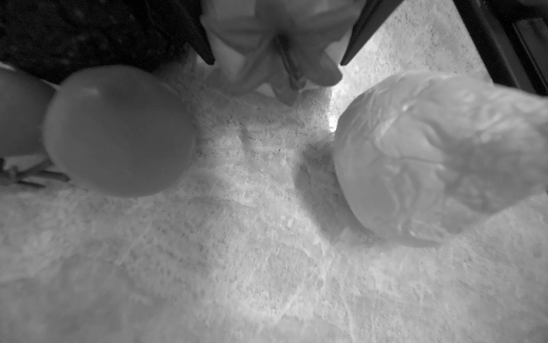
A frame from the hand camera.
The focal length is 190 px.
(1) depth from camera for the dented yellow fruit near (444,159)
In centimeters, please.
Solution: Roughly 4.7cm from the viewpoint.
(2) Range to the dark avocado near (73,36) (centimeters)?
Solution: It's about 6.1cm away.
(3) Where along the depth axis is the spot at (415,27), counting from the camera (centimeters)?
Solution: Maybe 11.4cm.
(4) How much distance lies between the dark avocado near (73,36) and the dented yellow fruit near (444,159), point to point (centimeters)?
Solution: They're about 11.3cm apart.
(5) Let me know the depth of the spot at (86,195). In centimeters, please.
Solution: Depth: 8.7cm.
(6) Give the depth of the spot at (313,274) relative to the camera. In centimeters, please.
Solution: It's about 8.4cm away.
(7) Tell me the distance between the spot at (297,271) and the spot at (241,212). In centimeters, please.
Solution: 3.5cm or so.
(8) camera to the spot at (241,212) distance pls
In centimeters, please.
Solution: I'd say 8.8cm.
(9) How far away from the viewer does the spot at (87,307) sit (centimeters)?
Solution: Its depth is about 7.8cm.
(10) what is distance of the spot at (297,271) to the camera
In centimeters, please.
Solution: That's 8.4cm.
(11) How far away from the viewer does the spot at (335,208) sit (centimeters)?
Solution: Looks like 9.1cm.
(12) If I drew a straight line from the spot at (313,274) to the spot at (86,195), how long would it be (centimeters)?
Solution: That's roughly 10.7cm.
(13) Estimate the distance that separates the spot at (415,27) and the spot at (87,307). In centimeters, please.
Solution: The distance is about 20.9cm.
